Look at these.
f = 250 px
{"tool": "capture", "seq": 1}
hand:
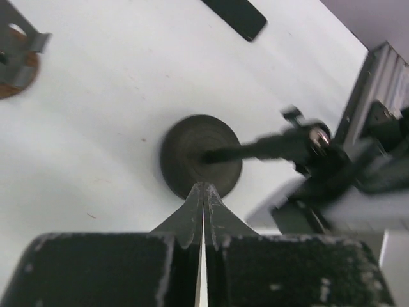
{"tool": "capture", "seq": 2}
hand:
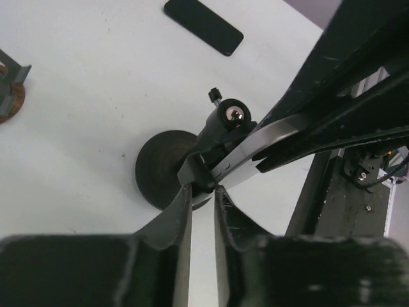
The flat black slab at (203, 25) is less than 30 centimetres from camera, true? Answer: no
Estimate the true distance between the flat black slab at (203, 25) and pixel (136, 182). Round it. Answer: approx. 32 centimetres
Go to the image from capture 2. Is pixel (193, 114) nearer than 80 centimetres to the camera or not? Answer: yes
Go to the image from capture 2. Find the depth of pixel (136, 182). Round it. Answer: approx. 31 centimetres
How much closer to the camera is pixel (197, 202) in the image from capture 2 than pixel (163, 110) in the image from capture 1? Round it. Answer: 17 centimetres
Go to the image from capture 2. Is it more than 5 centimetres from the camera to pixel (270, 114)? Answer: yes
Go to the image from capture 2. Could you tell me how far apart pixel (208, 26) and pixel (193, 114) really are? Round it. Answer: approx. 19 centimetres
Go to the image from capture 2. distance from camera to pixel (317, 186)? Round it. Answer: approx. 41 centimetres
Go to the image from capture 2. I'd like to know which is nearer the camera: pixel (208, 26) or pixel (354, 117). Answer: pixel (354, 117)
